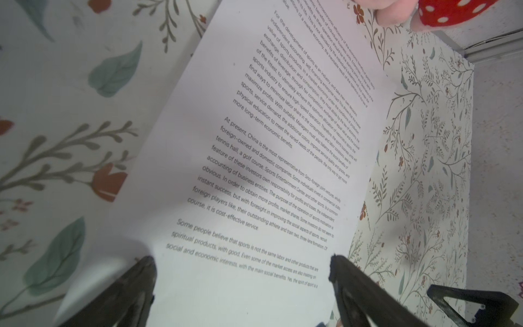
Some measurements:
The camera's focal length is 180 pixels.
the red dotted dress located at (x=452, y=11) vertical displacement from TCP boresight, wrist camera (inches): up by 5.1
the red dotted dress located at (x=452, y=11) range from camera (inches): 6.9
the red dotted dress located at (x=452, y=11) L/R of the gripper: right
